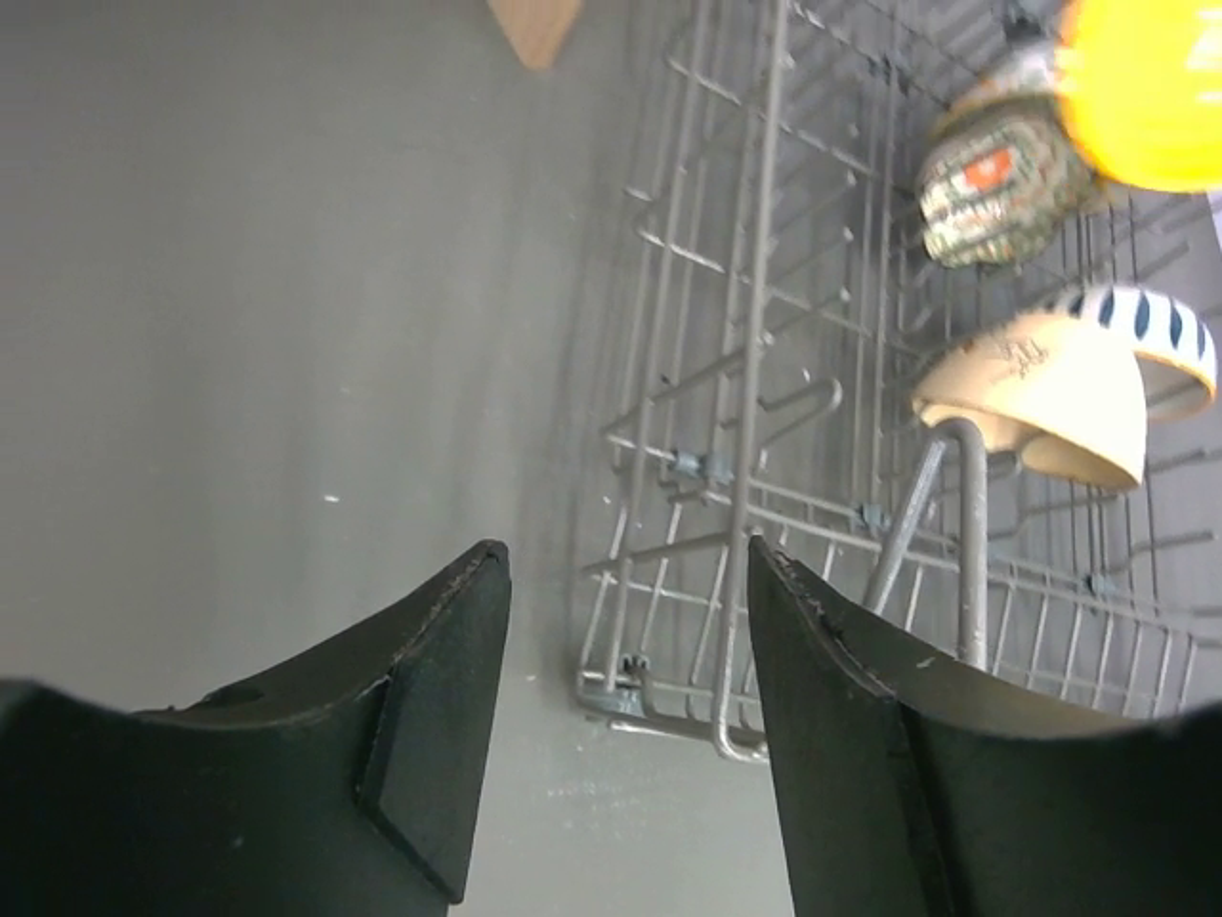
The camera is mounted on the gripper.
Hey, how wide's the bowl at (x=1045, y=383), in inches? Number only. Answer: 3.8
